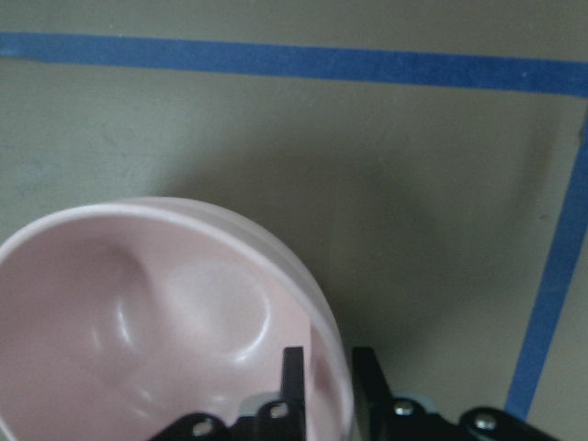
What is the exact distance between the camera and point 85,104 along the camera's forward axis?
0.522ft

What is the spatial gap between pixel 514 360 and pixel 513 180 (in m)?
0.073

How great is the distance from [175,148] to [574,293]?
156 millimetres

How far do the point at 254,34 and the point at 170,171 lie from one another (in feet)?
0.193

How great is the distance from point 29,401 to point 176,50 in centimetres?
13.0

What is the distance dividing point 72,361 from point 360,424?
106 mm

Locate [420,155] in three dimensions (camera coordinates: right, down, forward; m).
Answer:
(0.043, -0.023, 0.147)

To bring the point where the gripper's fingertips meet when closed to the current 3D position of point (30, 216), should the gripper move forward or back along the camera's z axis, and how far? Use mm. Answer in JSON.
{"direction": "forward", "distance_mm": 19}

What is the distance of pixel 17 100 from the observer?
6.41 inches

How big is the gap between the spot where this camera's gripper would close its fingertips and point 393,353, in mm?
31

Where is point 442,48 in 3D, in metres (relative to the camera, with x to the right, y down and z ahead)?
(0.047, -0.055, 0.135)

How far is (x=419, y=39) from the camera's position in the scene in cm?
13.5

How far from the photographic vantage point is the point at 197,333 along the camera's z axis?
18.0 centimetres

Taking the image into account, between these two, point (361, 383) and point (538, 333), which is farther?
point (538, 333)

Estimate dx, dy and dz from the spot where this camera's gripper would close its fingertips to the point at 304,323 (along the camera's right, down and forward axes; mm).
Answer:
(-9, -18, 7)

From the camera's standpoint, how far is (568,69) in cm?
13.1

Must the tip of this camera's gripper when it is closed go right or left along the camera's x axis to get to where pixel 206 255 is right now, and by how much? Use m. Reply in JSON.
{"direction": "left", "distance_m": 0.047}

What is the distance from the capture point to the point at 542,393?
0.170 metres

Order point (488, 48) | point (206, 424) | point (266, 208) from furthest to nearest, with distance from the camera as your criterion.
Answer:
point (266, 208), point (488, 48), point (206, 424)

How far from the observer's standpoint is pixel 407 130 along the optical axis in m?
0.145

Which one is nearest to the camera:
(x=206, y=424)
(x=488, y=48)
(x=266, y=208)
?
(x=206, y=424)

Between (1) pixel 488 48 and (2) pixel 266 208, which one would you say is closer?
(1) pixel 488 48

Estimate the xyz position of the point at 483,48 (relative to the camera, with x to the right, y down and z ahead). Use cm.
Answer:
(5.9, -5.4, 13.3)

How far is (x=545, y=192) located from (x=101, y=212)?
14.0 centimetres

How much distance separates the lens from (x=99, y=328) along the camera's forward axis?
16.6 centimetres

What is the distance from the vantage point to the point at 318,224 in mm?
161

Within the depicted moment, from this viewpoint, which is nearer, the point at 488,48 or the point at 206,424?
the point at 206,424
